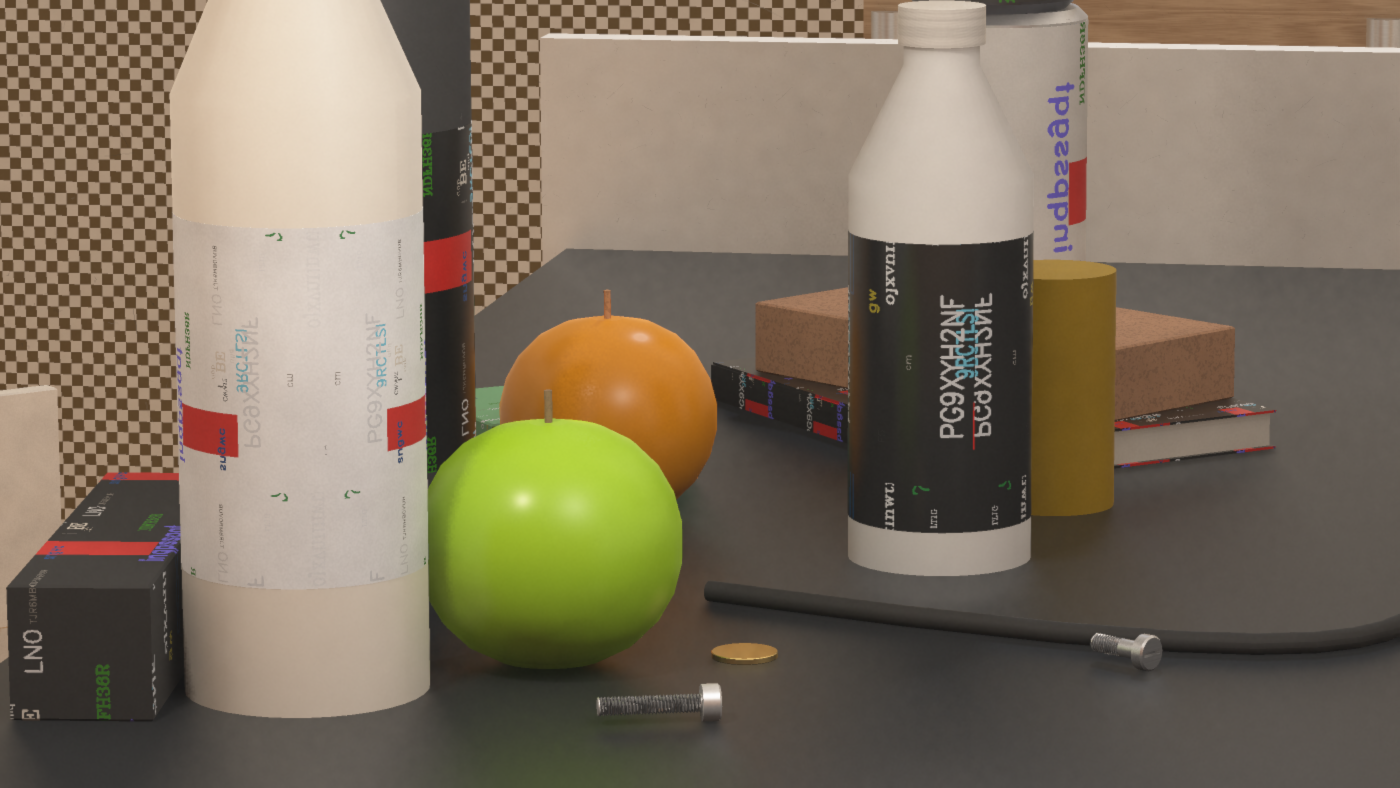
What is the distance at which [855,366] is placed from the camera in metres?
1.634

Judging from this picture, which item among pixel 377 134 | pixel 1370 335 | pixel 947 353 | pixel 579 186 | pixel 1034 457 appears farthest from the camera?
pixel 579 186

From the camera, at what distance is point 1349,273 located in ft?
7.366

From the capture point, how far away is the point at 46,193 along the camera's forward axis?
13.738 feet

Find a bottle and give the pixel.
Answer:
(940,315)

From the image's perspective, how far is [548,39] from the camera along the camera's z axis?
91.01 inches

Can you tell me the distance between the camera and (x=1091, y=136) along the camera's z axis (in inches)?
89.41

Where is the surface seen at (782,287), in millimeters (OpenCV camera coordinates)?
(38, -49, 2213)

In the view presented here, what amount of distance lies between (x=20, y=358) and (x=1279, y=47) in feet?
7.060

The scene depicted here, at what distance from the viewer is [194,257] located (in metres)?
1.431

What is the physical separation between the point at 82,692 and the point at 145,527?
8.8 centimetres

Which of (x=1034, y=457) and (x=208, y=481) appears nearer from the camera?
(x=208, y=481)

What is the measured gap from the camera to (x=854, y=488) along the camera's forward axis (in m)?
1.642

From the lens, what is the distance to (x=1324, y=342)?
2065mm

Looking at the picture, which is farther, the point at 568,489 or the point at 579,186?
the point at 579,186

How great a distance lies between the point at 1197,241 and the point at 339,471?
91.3 cm

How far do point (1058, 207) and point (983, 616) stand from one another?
345 mm

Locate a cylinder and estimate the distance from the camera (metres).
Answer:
[1073,387], 1.712 metres

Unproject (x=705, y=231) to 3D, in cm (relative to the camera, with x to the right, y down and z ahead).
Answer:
(0.3, -7.9, 231.5)
